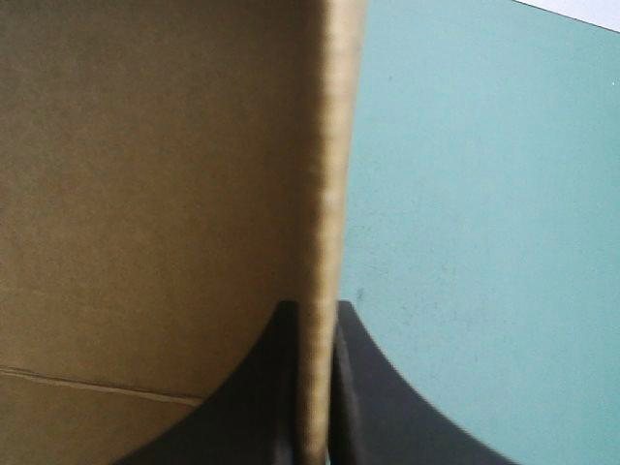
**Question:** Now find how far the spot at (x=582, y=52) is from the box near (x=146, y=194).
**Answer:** Around 0.547 m.

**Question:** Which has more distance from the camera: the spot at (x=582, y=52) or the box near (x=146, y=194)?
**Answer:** The spot at (x=582, y=52).

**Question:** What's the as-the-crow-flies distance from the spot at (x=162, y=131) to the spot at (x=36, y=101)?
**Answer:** Around 0.040 m.

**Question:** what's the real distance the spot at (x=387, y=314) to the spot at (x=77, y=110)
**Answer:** Around 0.311 m.

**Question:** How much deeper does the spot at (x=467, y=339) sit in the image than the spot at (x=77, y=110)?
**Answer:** Around 0.261 m.

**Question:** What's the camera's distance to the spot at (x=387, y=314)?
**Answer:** Around 0.402 m.

